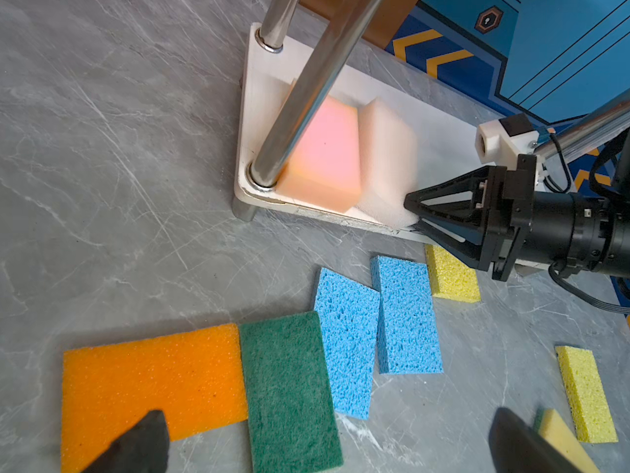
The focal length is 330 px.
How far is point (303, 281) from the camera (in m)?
0.342
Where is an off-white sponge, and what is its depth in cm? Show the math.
Position in the image: (387, 137)
Edges: (386, 105), (386, 225)
Apparent size = 225 - 105 = 120 px
True size ≈ 12.4 cm
Distance = focal length × true size / apparent size = 330 × 12.4 / 120 = 34.1 cm
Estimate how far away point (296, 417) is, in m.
0.265
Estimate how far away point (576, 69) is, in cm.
67.9
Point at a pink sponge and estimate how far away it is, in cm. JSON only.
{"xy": [318, 180], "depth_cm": 27.7}
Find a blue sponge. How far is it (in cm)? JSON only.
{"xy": [409, 348], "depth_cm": 35.8}
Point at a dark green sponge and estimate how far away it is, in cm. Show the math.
Position in the image: (291, 422)
Edges: (248, 407), (330, 393)
Apparent size = √((330 - 248)² + (407 - 393)²) = 83 px
True size ≈ 6.7 cm
Distance = focal length × true size / apparent size = 330 × 6.7 / 83 = 26.6 cm
